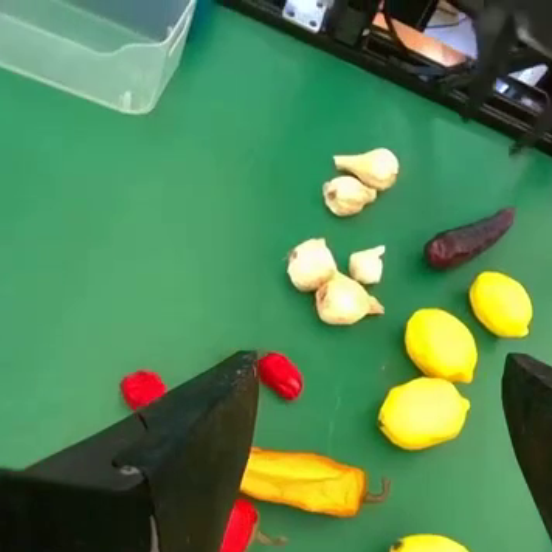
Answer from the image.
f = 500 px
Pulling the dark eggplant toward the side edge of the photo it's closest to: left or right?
Right
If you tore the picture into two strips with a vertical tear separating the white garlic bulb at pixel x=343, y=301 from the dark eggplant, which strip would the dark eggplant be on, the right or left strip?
Right
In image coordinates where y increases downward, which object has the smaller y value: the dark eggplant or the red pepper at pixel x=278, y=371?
The dark eggplant
